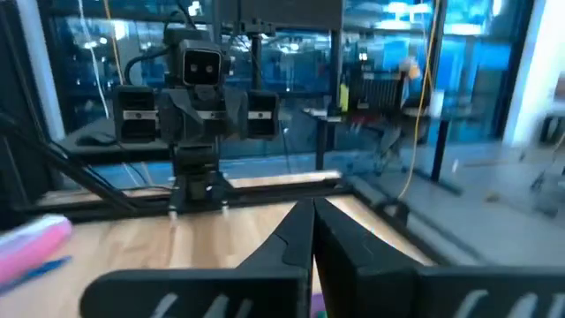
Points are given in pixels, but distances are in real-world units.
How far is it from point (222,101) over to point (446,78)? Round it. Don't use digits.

four hundred fifty-two centimetres

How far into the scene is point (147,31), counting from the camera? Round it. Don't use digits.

three hundred nine centimetres

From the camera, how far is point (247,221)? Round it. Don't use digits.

fifty-eight centimetres

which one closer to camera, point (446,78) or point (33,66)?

point (33,66)

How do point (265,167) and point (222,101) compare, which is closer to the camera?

point (222,101)

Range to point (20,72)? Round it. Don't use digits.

two hundred forty-two centimetres

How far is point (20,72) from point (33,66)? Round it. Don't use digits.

twenty-five centimetres

